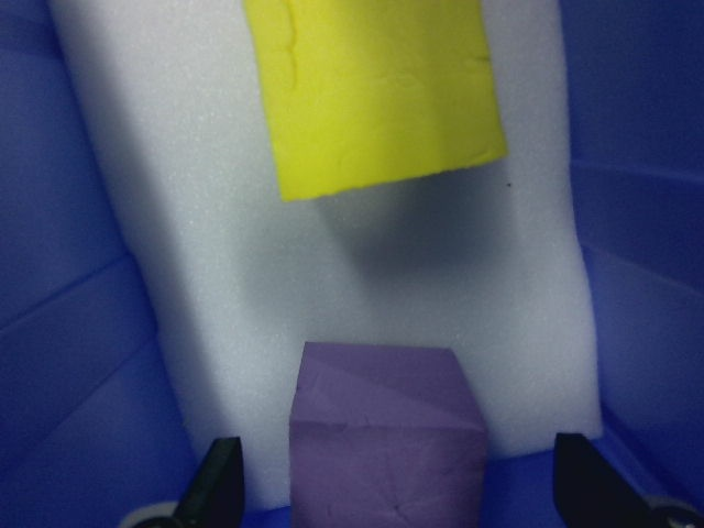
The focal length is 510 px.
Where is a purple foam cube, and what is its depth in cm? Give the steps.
Pixel: (387, 433)
Opposite edges: (289, 435), (487, 435)
Size in the image = 487 − 289 = 198 px
True size ≈ 5.9 cm
Depth = focal length × true size / size in the image = 510 × 5.9 / 198 = 15.2 cm
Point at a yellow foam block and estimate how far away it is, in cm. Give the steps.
Pixel: (378, 94)
Opposite edges: (262, 102), (490, 59)
Size in the image = √((490 − 262)² + (102 − 59)²) = 232 px
True size ≈ 5.6 cm
Depth = focal length × true size / size in the image = 510 × 5.6 / 232 = 12.3 cm
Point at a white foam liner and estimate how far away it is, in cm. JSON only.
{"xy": [186, 220], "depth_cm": 19.1}
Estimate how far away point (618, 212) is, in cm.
16.2
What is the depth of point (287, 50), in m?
0.121
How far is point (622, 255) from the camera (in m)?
0.166
